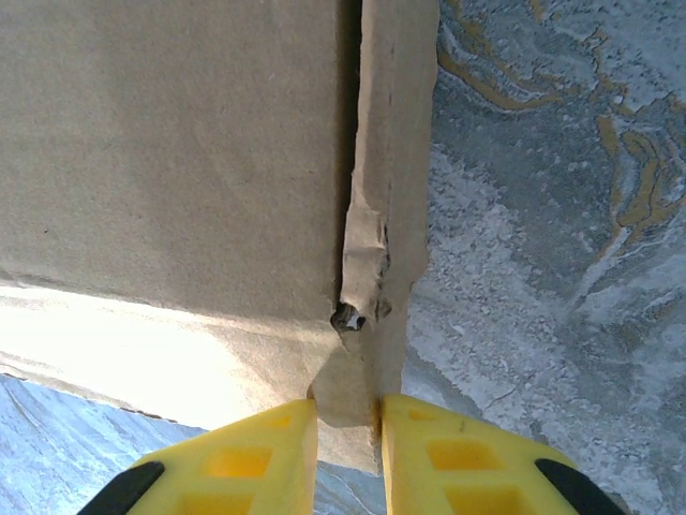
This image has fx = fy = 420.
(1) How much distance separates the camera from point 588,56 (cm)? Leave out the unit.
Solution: 9.6
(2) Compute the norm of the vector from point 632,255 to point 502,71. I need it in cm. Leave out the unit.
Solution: 5.5
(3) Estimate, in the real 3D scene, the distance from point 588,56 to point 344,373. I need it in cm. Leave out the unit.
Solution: 9.2
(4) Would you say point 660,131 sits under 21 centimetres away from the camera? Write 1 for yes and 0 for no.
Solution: 1
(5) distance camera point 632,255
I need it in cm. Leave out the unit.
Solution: 10.0
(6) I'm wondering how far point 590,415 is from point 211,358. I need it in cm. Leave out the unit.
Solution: 10.1
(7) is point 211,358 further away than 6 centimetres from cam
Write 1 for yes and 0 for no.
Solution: 1
